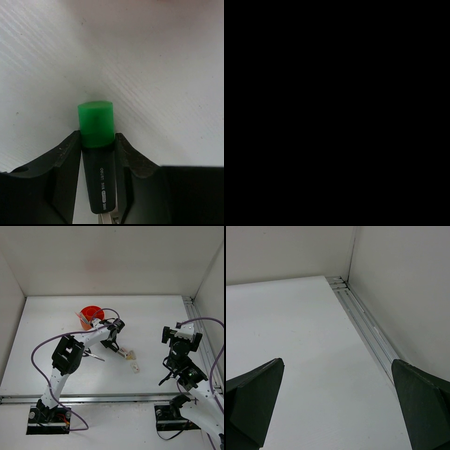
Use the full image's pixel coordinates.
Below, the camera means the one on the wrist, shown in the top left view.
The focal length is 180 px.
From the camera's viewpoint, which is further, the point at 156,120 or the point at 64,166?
the point at 156,120

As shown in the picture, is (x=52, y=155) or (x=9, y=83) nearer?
(x=52, y=155)

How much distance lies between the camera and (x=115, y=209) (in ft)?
0.58

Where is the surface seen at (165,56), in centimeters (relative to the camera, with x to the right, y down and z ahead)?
(4.0, -4.2, 13.9)

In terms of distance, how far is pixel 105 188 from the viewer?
14.9cm

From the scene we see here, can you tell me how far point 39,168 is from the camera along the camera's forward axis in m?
0.07

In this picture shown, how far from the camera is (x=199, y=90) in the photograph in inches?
6.10

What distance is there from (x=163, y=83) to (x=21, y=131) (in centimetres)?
11.7

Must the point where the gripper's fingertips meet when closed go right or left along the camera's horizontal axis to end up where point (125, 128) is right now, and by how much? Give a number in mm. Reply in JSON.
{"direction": "right", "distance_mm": 23}

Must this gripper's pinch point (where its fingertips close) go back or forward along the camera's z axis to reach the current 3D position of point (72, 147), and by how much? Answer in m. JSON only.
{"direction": "back", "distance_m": 0.042}

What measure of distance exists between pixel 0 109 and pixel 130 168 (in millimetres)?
106

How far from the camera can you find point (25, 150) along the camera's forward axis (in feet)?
0.47

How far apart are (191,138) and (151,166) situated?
108 mm

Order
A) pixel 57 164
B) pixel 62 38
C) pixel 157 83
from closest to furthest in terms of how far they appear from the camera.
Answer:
pixel 57 164, pixel 62 38, pixel 157 83

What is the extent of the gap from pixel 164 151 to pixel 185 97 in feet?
0.17

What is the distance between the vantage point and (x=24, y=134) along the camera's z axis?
0.455 feet

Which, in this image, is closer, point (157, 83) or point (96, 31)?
point (96, 31)

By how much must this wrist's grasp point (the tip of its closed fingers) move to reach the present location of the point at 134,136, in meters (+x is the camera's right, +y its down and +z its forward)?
(0.032, 0.001, 0.009)

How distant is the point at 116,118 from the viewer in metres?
0.15

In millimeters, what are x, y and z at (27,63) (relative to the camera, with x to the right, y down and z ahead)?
(-57, -33, 122)

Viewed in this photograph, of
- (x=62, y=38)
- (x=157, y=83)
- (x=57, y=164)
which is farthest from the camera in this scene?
(x=157, y=83)

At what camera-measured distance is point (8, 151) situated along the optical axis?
14.1 centimetres

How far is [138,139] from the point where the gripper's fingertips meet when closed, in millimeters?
37

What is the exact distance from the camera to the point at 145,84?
0.14 m

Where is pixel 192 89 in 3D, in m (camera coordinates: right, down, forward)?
(0.066, -0.019, 0.153)

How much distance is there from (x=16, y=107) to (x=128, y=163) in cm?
9.4

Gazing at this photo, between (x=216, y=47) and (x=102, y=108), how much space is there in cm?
10.1
